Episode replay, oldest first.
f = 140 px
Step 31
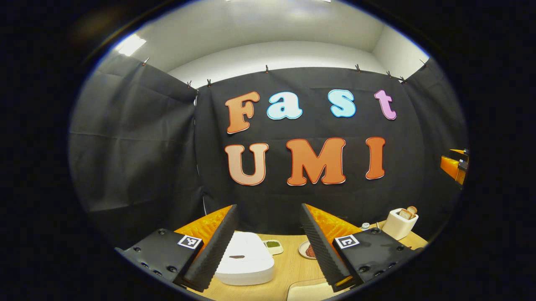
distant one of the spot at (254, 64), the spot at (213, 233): The spot at (254, 64).
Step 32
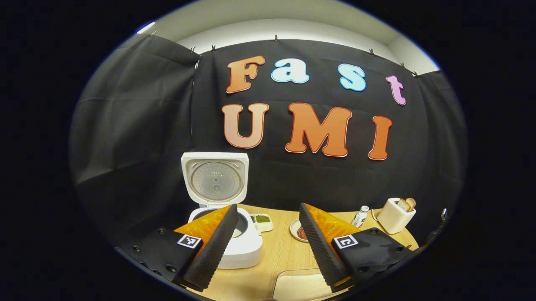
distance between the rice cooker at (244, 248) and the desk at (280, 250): 23 centimetres.
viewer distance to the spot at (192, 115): 87 centimetres.
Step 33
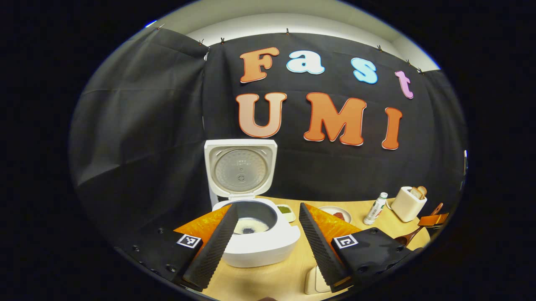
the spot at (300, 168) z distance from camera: 77 centimetres.
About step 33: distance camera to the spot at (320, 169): 72 centimetres.
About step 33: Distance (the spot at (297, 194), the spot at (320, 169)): 24 centimetres.
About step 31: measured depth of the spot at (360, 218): 59 centimetres.
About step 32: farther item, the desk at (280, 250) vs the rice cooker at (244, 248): The desk.
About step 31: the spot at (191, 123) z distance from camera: 98 centimetres.
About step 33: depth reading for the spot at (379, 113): 55 centimetres.
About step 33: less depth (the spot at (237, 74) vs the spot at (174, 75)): The spot at (174, 75).
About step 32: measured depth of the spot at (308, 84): 64 centimetres.
